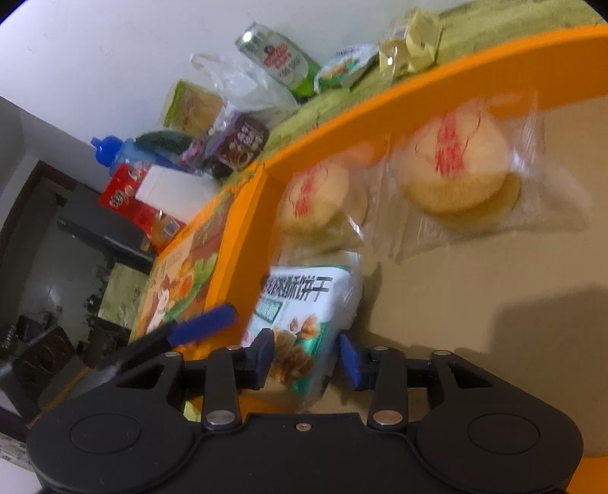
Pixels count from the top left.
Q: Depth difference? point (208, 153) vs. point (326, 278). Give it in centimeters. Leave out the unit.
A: 32.2
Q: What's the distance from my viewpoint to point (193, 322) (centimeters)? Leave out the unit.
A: 21.7
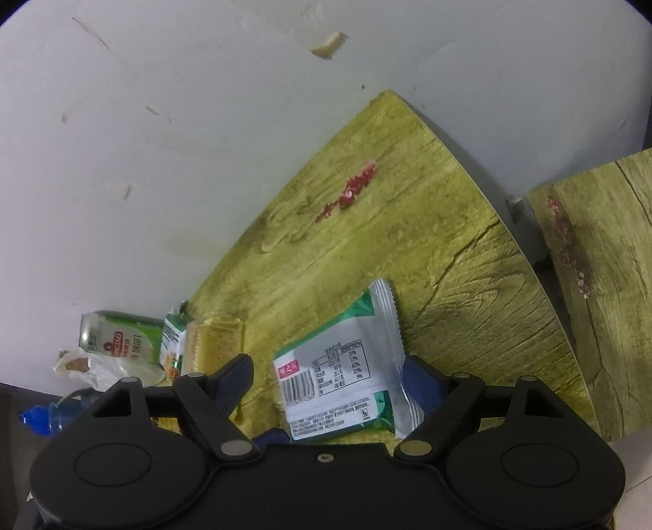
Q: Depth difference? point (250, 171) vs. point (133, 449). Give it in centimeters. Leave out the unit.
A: 22.5
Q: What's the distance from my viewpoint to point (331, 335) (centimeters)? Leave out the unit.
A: 16.8
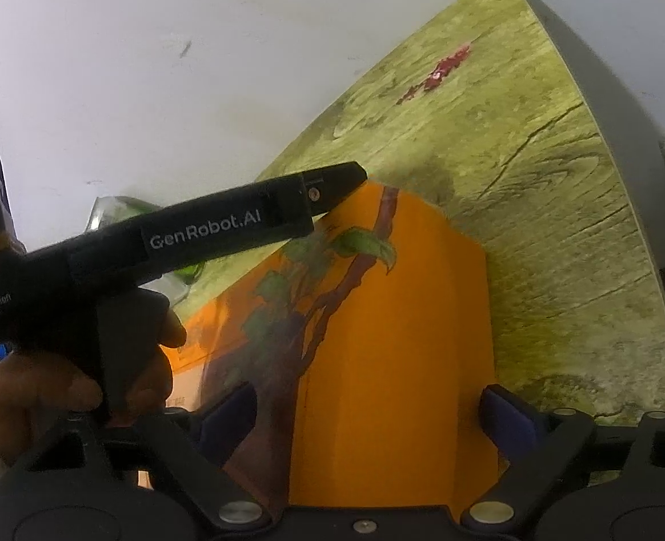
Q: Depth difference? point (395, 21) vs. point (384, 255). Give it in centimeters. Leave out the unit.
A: 16.2
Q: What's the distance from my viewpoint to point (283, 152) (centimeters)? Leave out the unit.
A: 44.0
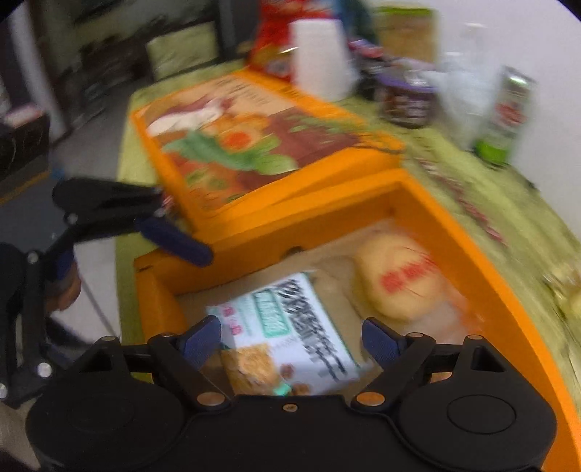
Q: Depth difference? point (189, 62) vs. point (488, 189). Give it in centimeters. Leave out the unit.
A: 60.3
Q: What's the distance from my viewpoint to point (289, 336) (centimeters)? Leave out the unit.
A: 16.7
